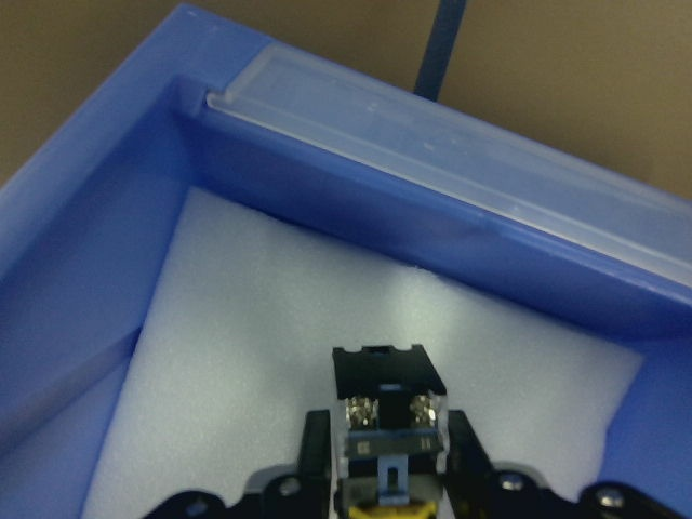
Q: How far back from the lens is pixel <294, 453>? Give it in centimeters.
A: 18.3 cm
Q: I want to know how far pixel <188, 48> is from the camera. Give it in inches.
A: 5.3 in
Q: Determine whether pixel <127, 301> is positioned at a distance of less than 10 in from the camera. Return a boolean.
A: true
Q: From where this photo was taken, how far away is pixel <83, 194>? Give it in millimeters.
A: 104 mm
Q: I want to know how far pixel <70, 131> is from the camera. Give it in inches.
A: 4.3 in
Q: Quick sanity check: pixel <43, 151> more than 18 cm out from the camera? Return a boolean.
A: false
